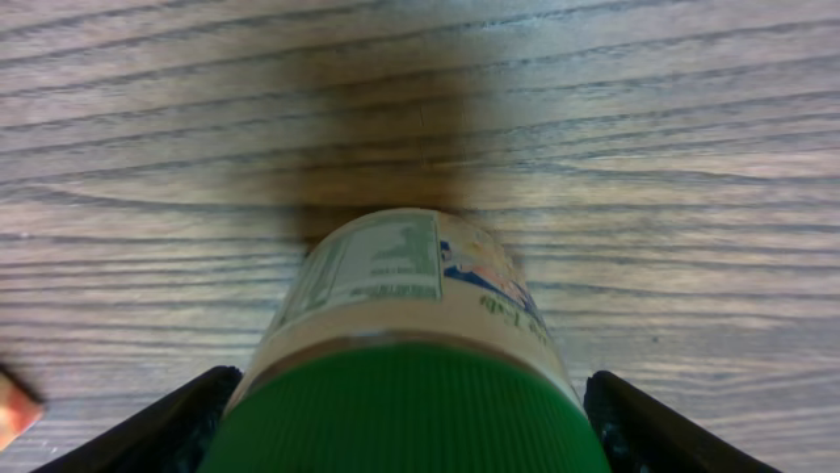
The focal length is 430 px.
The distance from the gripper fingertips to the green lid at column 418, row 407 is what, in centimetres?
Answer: I'd put it at 4.0 cm.
